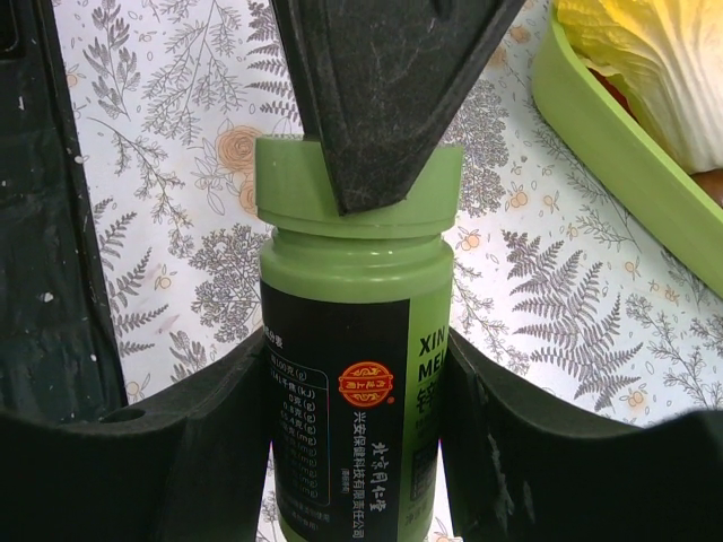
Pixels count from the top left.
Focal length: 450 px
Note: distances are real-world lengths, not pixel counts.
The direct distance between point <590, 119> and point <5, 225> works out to 42.4 cm.
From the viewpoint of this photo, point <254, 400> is 10.8 cm away.
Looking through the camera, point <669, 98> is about 30.9 cm away.
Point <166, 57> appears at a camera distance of 34.7 cm.
